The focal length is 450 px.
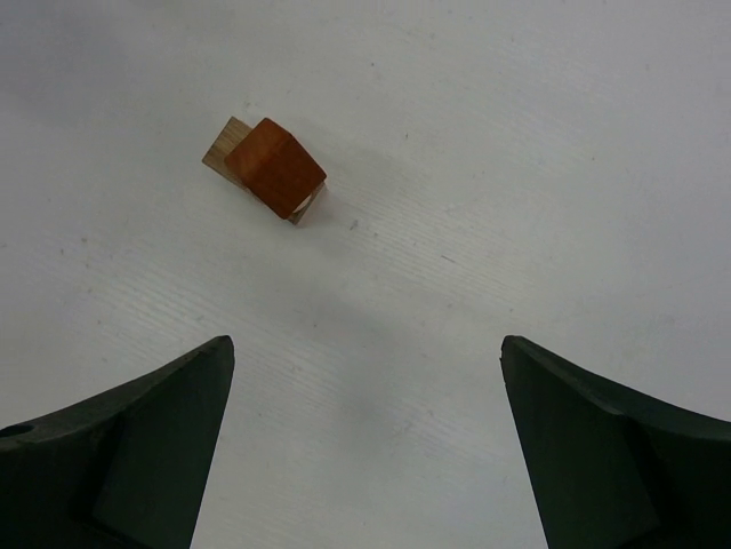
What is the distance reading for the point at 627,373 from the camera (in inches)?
11.14

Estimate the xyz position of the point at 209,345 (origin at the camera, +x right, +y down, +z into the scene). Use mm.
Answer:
(-48, 19, 131)

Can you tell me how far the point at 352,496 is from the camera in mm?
279

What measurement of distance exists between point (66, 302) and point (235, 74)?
0.577 ft

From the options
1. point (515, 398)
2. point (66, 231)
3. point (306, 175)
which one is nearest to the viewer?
point (515, 398)

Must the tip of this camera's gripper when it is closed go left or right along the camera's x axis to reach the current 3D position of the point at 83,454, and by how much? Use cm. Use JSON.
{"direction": "left", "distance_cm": 4.5}

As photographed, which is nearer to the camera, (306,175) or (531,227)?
(306,175)

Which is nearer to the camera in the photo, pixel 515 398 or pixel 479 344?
pixel 515 398

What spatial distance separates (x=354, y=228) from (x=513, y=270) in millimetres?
103

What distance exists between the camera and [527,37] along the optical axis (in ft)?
0.908

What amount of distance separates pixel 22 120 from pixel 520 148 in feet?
0.997

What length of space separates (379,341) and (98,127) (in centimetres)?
21.9

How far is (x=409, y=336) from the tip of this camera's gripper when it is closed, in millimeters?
133

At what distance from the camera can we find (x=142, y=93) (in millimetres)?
275

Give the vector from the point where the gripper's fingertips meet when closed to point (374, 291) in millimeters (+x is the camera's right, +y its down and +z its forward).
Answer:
(1, -12, 130)

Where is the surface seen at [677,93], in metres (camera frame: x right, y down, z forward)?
(0.188, -0.117, 0.275)

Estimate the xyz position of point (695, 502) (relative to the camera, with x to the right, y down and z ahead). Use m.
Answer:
(0.045, 0.031, 0.062)

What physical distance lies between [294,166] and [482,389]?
0.179m

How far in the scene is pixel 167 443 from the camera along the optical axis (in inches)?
3.90

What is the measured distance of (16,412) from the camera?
27.6 centimetres

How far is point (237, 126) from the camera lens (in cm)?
23.4

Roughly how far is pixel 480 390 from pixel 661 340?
12.1 centimetres

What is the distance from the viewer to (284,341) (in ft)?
0.914

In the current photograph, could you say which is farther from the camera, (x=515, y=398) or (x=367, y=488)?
(x=367, y=488)

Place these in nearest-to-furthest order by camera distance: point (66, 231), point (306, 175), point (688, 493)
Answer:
1. point (688, 493)
2. point (306, 175)
3. point (66, 231)

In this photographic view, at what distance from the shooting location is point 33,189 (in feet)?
0.901

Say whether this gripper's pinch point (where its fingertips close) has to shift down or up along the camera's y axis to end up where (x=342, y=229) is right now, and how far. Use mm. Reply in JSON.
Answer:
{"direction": "up", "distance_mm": 50}
